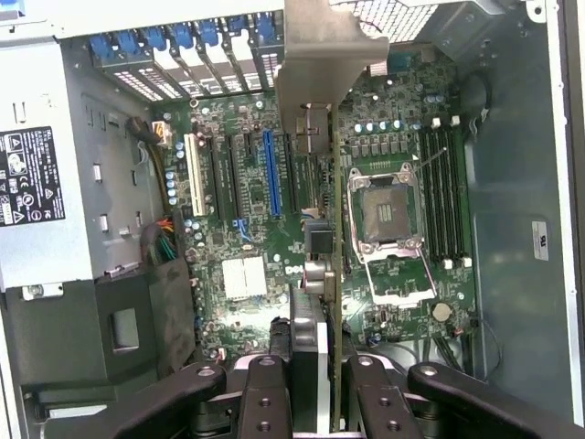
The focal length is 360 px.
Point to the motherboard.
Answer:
(248, 273)

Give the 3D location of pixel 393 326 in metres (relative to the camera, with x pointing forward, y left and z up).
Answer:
(0.392, -0.111, -0.113)

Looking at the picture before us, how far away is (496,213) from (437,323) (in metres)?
0.135

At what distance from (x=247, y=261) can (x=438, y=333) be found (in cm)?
22.3

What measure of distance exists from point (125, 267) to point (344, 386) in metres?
0.236

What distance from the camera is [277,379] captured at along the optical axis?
9.5 centimetres

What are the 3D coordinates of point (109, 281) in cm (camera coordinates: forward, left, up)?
(25.6, 13.1, -4.1)

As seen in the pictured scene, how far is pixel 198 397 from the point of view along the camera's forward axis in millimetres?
90

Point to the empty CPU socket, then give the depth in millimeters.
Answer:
[384,219], 384 millimeters

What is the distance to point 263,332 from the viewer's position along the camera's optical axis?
393mm

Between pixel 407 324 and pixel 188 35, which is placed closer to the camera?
pixel 188 35

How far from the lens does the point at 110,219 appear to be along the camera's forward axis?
0.920 feet

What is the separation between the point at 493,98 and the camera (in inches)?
12.52

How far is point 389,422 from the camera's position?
75 millimetres

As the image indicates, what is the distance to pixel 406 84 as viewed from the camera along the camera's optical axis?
0.378 metres

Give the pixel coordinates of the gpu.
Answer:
[323,82]

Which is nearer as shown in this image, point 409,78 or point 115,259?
point 115,259

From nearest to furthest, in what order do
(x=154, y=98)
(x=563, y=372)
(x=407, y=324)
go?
(x=563, y=372) < (x=154, y=98) < (x=407, y=324)

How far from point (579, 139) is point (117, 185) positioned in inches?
13.44

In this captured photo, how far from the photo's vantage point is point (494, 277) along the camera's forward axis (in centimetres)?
35.1
